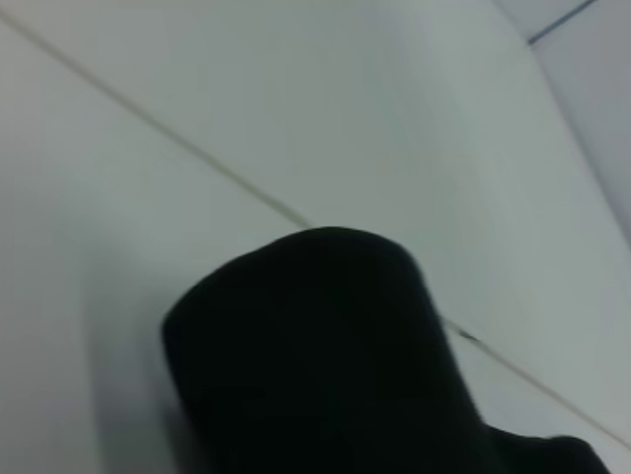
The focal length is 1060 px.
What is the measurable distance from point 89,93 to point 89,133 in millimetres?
19

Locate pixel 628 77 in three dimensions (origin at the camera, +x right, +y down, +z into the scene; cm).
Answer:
(30.1, -15.4, 105.9)

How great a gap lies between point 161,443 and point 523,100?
734 millimetres

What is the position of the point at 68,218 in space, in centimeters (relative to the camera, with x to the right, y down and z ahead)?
(-6.5, -0.5, 27.7)

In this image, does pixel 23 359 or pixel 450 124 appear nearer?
pixel 23 359

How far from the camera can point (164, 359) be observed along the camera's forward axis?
0.915 ft

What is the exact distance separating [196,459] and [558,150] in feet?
2.415

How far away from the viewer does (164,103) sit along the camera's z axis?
361mm

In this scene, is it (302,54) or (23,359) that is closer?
(23,359)

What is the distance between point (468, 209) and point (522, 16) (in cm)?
56.7

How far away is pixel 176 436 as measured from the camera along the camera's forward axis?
265 millimetres

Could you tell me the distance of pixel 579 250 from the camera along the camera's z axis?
0.801 metres

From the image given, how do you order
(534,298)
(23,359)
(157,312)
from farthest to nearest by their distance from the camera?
(534,298) > (157,312) > (23,359)

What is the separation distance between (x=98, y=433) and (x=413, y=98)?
0.433 metres

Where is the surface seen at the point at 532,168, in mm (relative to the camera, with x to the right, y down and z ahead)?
(163, -52, 815)

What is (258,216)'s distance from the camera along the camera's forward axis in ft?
1.232

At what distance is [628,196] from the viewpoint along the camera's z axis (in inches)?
40.06

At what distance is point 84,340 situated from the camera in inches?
10.02

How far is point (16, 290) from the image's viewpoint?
0.244 meters

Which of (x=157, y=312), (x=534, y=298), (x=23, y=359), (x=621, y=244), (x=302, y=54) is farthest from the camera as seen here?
(x=621, y=244)

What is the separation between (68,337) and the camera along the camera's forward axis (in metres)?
0.250

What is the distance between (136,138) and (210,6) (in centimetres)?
12.7

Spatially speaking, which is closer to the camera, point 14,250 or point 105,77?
point 14,250
